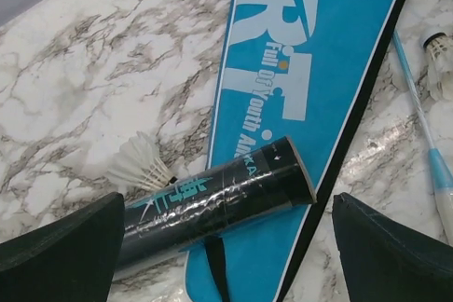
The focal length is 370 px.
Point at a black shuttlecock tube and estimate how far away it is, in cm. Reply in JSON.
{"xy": [213, 201], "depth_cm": 32.4}
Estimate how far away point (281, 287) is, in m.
0.353
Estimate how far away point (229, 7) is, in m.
0.476
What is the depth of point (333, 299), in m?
0.369
